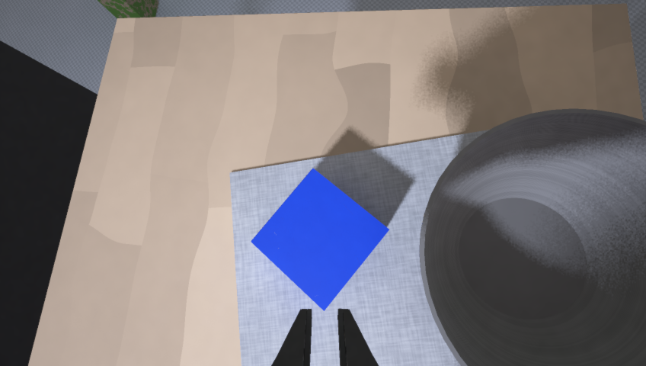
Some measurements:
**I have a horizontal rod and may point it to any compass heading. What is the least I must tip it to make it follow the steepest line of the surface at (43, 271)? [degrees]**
90

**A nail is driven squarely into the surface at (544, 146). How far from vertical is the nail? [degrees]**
59

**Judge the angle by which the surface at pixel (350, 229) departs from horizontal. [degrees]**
0

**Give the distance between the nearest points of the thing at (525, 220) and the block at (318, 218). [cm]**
2.5

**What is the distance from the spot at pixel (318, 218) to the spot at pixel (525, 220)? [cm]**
16.3

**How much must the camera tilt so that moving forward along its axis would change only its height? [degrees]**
14

